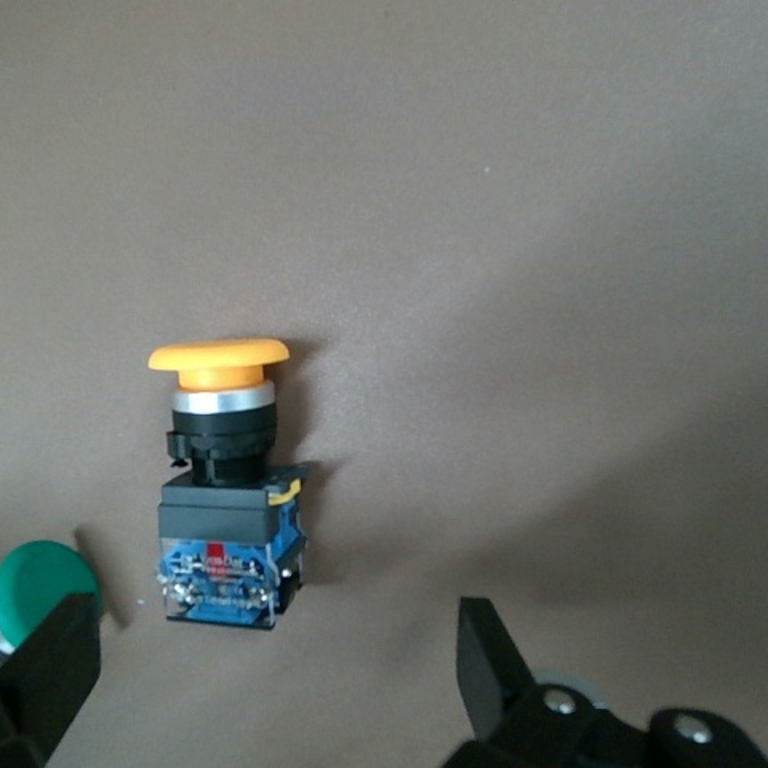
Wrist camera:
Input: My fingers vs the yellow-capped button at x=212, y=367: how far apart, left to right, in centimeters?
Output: left 1.8
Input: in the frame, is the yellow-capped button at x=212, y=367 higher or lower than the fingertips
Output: higher
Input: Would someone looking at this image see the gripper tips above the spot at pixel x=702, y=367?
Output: no
